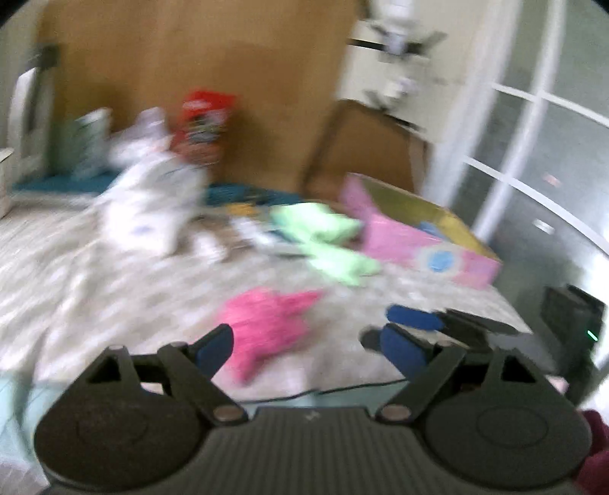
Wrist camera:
I need to know which is nearer the camera, point x=158, y=39 or the pale patterned bedding seen at x=113, y=304.
Answer:
the pale patterned bedding seen at x=113, y=304
Is the pink open box seen at x=418, y=236 more distant from the camera than 60 centimeters? Reply YES or NO.
Answer:
NO
What's the camera's distance to the white plush seen at x=149, y=201?
Answer:
25.7 centimeters
Estimate the camera's range to the brown board seen at x=228, y=57.
Answer:
46.2 centimeters
How much distance separates the camera from the red printed bag seen at x=201, y=122?
Answer:
43.6 centimeters
Camera-wise, point x=168, y=71 or point x=311, y=359, which is closer?
Answer:
point x=311, y=359
Given point x=507, y=168 and the bright pink soft toy seen at x=266, y=327, return the one closer to the camera.
Answer:
the bright pink soft toy seen at x=266, y=327
